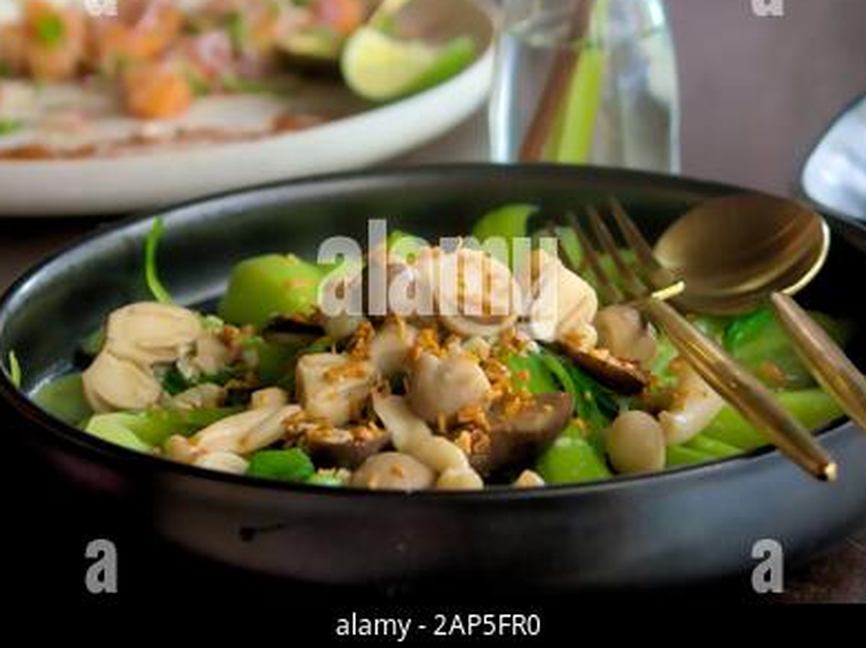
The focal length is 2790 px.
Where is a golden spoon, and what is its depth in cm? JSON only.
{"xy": [776, 271], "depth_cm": 69.5}
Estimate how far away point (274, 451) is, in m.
0.612
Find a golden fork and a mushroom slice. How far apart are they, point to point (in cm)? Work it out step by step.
Golden fork: pixel (687, 336), depth ≈ 64.2 cm
Mushroom slice: pixel (245, 431), depth ≈ 62.3 cm
Difference across the image ≈ 10.2 cm
Depth difference = 64.2 − 62.3 = 1.9 cm
Distance = √(difference across the image² + depth difference²) = √(10.2² + 1.9²) = 10.4 cm
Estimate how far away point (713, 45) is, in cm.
104.2
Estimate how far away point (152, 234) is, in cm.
73.1
